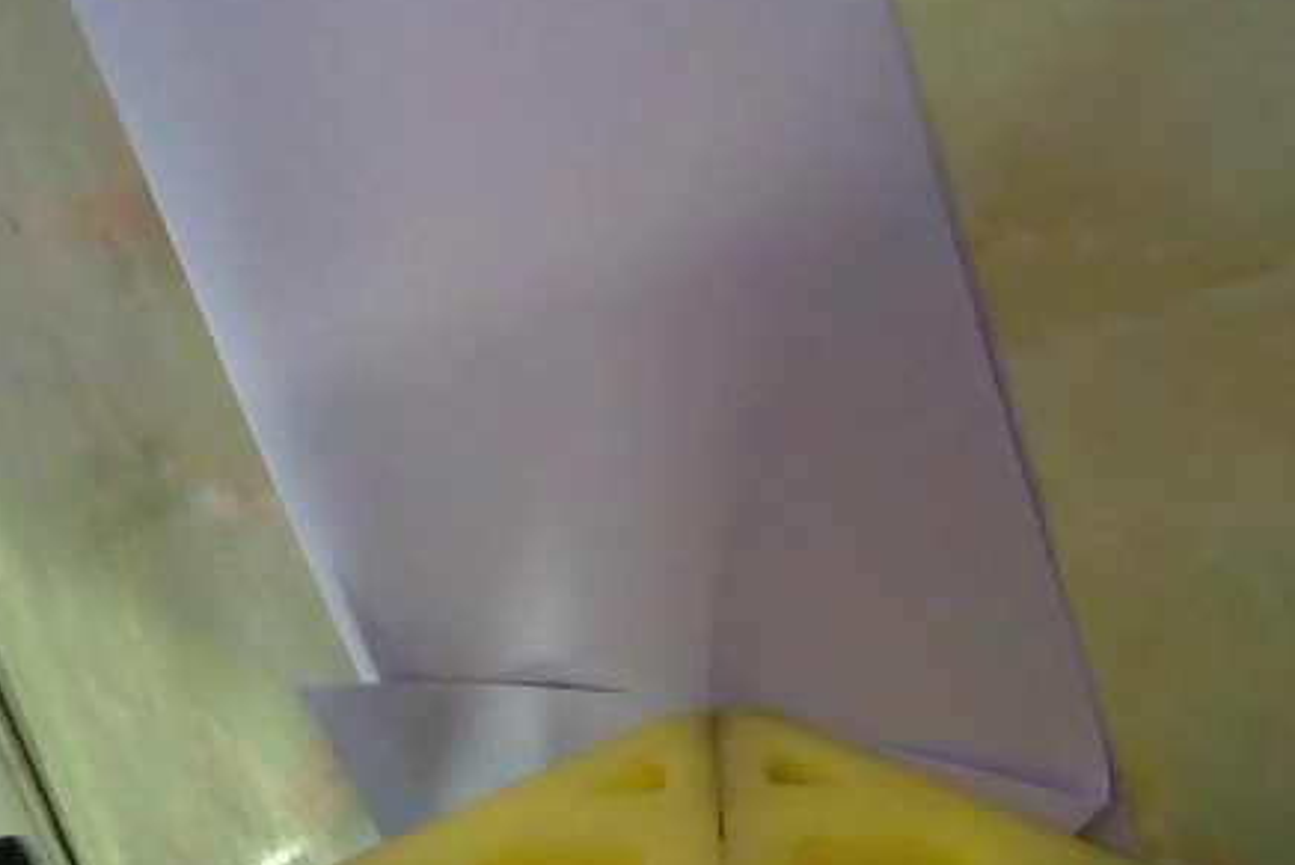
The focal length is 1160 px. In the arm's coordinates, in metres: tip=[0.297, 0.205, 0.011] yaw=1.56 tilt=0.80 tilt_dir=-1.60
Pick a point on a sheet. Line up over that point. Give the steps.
Sheet: pixel (512, 164)
Where the gripper would land: (739, 751)
Gap right in the image: about -0.021 m
Gap up in the image: about 0.046 m
Image right, in the arm's axes = (cos(yaw), sin(yaw)) = (cos(1.56), sin(1.56)) = (0.011, 1.000)
Image up, in the arm's axes = (-sin(yaw), cos(yaw)) = (-1.000, 0.011)
Move = gap right * image right + gap up * image up = -0.021 * (0.011, 1.000) + 0.046 * (-1.000, 0.011) = (-0.046, -0.020) m
Goal = tip + move = (0.297, 0.205) + (-0.046, -0.020) = (0.251, 0.185) m
Length of the move = sqrt((-0.046)^2 + (-0.020)^2) = 0.050 m
Lined up already (within 0.02 m)? 0.050 >= 0.02, so no
